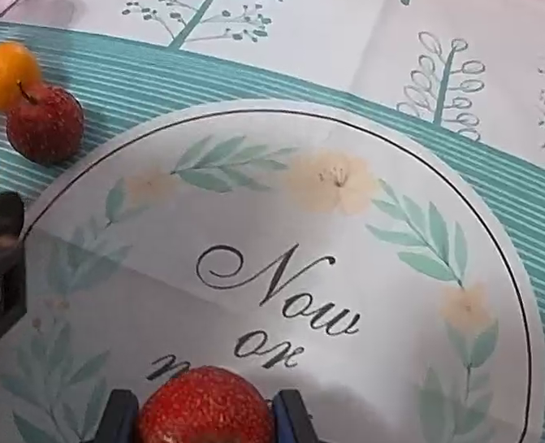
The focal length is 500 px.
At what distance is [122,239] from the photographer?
175mm

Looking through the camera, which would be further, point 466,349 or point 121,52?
point 121,52

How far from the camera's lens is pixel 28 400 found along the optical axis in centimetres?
14.3

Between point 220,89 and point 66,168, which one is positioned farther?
point 220,89

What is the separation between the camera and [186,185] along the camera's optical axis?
0.188 m

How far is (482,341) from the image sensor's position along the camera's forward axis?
0.515ft

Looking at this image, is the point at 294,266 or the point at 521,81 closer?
the point at 294,266

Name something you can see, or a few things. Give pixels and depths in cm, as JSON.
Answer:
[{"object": "red fruit", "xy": [204, 433], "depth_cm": 9.8}]

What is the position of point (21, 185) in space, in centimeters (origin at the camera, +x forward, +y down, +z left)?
(18.8, -1.7, 10.4)

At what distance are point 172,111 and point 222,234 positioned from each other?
0.216ft

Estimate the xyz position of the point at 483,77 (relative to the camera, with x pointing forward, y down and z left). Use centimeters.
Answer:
(22.6, -7.3, -10.7)

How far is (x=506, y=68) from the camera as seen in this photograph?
0.232m

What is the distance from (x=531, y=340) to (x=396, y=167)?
84 millimetres

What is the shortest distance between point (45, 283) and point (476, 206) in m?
0.167

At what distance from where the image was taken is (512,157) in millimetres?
200

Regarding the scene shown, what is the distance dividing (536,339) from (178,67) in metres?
0.191

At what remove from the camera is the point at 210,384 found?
0.107 meters

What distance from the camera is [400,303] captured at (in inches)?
6.46
